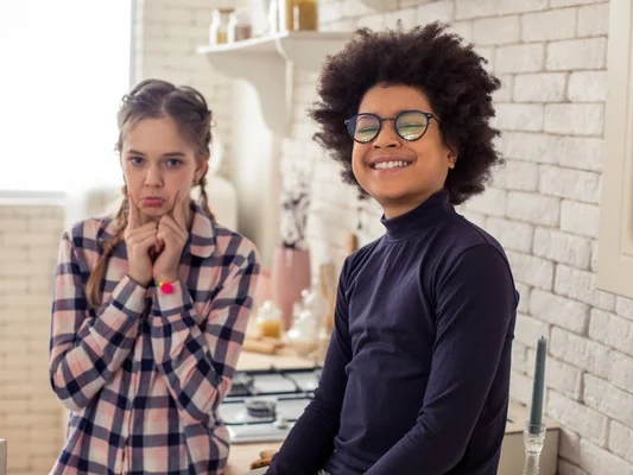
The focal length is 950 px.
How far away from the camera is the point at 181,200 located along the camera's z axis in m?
2.09

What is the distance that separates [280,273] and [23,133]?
1.82 metres

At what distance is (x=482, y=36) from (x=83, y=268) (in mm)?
1155

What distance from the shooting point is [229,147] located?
463cm

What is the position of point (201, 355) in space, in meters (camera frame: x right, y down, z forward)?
(-0.24, 0.25, 1.97)

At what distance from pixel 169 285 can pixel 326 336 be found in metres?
1.18

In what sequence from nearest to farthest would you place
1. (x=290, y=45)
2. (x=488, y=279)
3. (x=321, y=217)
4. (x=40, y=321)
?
(x=488, y=279), (x=290, y=45), (x=321, y=217), (x=40, y=321)

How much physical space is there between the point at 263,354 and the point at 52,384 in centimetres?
123

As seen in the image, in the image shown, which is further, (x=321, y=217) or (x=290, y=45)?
(x=321, y=217)

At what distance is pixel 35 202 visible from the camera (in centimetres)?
445

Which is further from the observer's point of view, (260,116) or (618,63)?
(260,116)

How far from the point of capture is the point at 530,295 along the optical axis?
88.0 inches

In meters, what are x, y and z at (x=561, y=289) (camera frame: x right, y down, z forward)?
(0.54, 0.11, 2.10)

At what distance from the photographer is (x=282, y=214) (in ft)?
12.9

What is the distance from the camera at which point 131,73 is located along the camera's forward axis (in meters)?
4.58

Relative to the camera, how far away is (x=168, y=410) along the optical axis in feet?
6.61

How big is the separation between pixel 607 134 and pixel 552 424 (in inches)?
36.0

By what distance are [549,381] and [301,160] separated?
71.8 inches

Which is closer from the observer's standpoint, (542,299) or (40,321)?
(542,299)

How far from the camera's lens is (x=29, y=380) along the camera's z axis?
14.6 feet

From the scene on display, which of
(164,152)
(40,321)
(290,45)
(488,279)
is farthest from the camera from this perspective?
(40,321)

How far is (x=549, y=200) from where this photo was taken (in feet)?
7.01

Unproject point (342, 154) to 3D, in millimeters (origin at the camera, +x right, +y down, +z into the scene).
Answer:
(48, -151, 1729)
